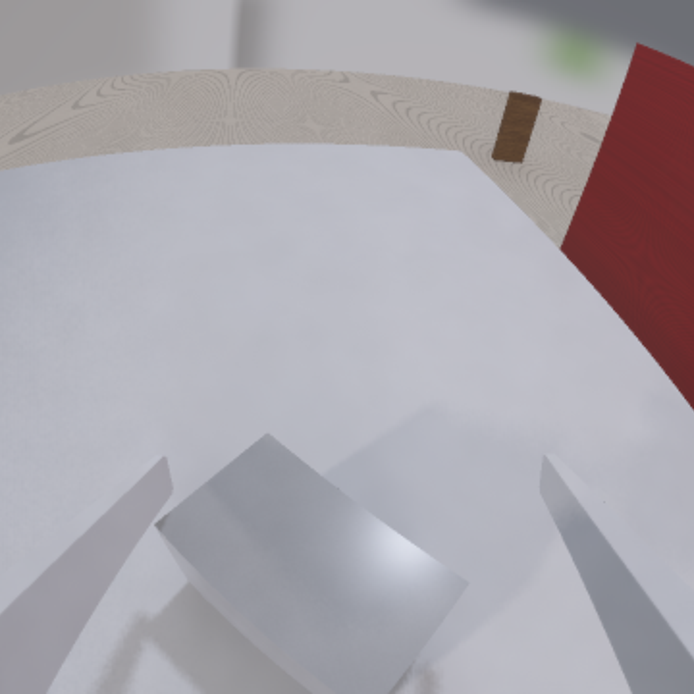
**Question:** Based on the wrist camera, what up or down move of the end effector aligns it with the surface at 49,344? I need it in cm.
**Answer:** 1.2 cm up

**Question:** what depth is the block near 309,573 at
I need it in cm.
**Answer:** 12.7 cm

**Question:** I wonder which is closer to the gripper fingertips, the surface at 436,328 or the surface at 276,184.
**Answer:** the surface at 436,328

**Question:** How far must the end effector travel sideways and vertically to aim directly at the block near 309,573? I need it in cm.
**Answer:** 1.2 cm to the left / 2.8 cm down

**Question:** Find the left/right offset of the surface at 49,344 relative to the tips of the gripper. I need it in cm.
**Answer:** 19.3 cm to the left

